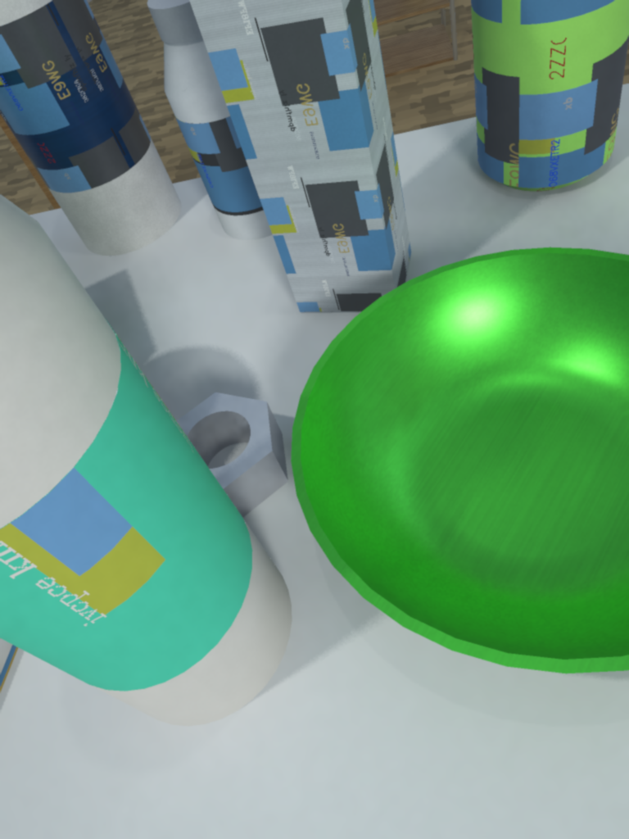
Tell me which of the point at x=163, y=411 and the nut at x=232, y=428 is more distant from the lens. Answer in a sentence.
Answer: Of the point at x=163, y=411 and the nut at x=232, y=428, the more remote from the camera is the nut at x=232, y=428.
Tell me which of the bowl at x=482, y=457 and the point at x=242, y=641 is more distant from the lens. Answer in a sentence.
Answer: Of the bowl at x=482, y=457 and the point at x=242, y=641, the more remote from the camera is the bowl at x=482, y=457.
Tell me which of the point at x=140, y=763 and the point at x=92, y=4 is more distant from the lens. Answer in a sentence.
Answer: Of the point at x=140, y=763 and the point at x=92, y=4, the more remote from the camera is the point at x=92, y=4.
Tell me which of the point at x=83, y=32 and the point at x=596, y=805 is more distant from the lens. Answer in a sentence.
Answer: Of the point at x=83, y=32 and the point at x=596, y=805, the more remote from the camera is the point at x=83, y=32.
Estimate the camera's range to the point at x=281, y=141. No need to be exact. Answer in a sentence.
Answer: From the lens, the point at x=281, y=141 is about 22 cm away.
